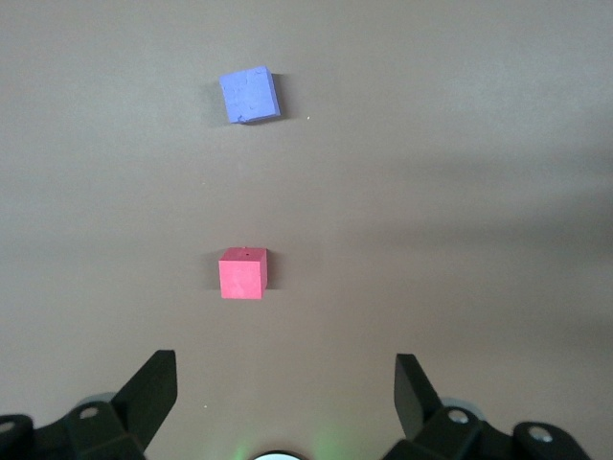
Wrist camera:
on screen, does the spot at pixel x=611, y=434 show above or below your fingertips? below
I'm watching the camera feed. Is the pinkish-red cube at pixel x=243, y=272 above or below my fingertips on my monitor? above
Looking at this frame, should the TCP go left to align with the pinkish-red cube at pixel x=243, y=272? yep
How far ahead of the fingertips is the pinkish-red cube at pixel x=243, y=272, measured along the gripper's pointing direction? ~36.9 centimeters
